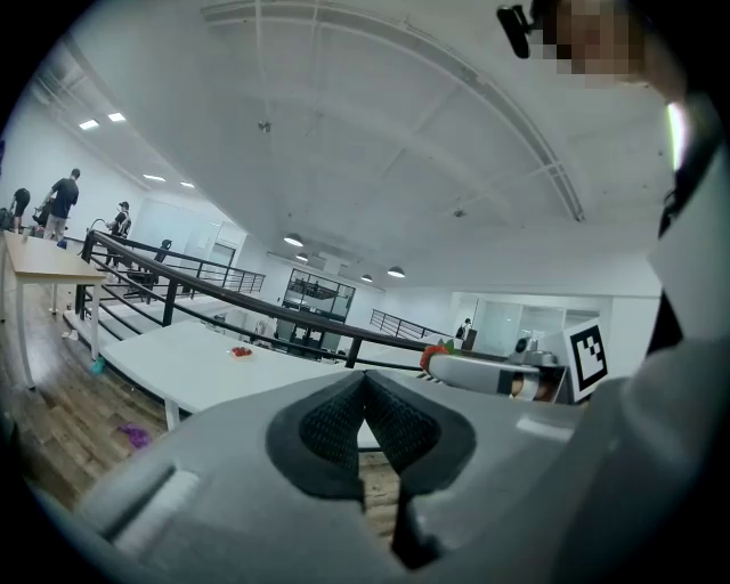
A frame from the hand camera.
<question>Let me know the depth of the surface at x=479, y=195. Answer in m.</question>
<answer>2.75 metres</answer>
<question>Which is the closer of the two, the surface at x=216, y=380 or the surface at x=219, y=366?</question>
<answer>the surface at x=216, y=380</answer>
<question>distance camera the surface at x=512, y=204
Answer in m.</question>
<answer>2.56 metres</answer>
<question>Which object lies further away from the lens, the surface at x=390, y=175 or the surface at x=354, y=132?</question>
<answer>the surface at x=390, y=175</answer>
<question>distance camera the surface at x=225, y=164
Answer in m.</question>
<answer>2.26 metres</answer>
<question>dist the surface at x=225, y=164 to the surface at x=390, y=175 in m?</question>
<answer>3.27 metres</answer>
